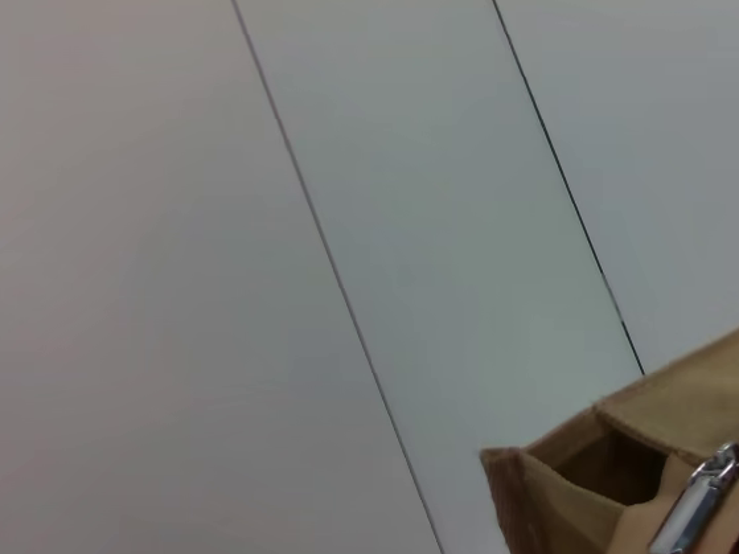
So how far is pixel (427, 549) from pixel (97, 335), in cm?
Best guess: 30.7 centimeters.
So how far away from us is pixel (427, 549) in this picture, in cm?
Depth: 62.0 centimeters.
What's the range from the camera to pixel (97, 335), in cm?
The camera is 46.7 centimeters from pixel (97, 335).
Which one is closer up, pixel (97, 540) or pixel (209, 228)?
Closer: pixel (97, 540)
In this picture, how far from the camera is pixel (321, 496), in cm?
It's roughly 55.8 centimeters from the lens.
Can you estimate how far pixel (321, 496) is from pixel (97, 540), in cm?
That's roughly 16.2 centimeters.
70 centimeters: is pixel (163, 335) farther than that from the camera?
No
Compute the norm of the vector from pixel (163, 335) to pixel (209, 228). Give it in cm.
approx 8.5 centimeters
